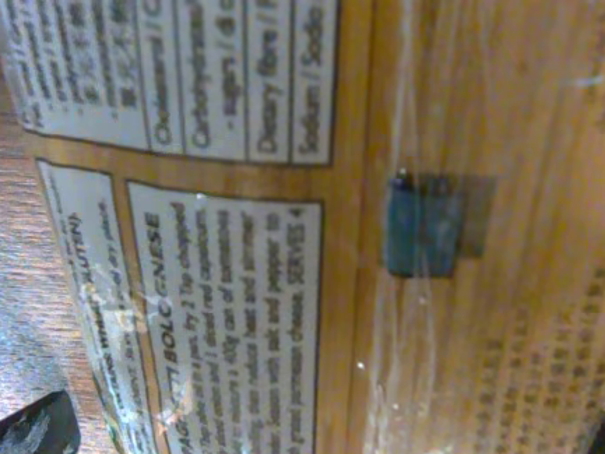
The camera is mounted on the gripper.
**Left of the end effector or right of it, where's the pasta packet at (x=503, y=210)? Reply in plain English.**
It's right for the pasta packet at (x=503, y=210).

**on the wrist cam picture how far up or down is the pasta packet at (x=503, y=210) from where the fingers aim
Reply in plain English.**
Looks like 2.3 inches up.

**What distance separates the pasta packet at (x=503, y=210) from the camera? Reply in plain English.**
Approximately 1.5 inches.

